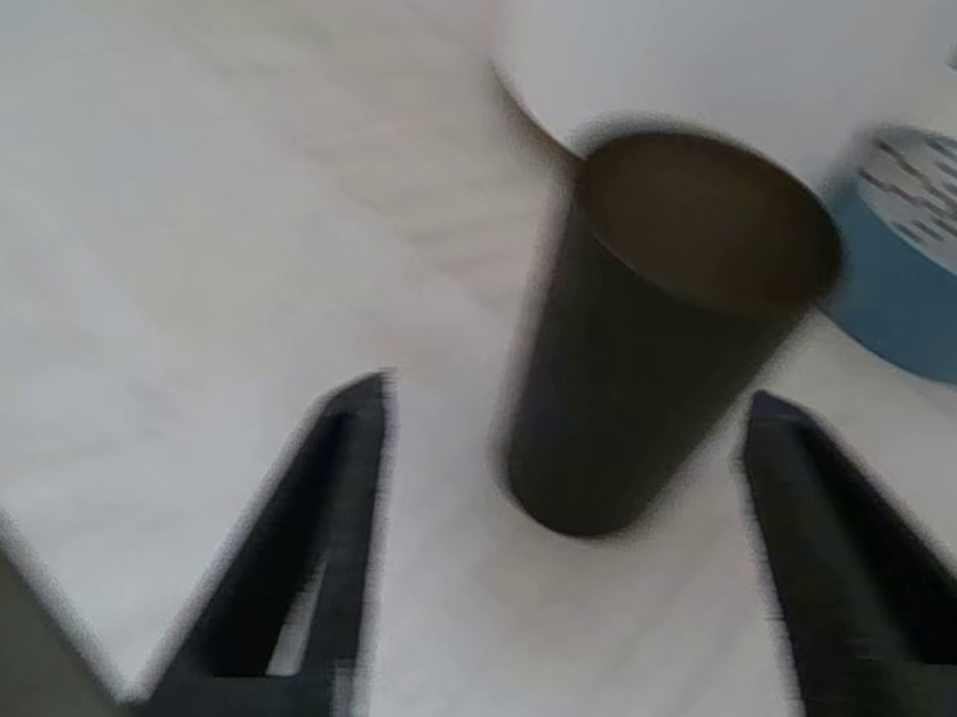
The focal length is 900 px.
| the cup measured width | 63 mm |
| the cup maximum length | 128 mm |
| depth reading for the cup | 230 mm |
